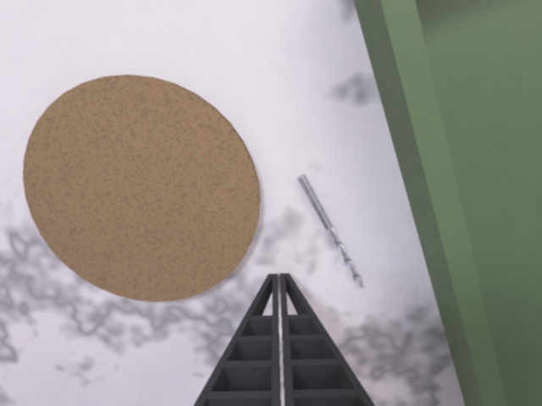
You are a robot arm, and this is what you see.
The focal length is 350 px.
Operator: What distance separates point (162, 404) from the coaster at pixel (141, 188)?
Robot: 4.4 inches
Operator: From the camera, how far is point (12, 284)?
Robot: 5.9 inches
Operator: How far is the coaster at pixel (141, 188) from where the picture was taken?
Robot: 5.1 inches
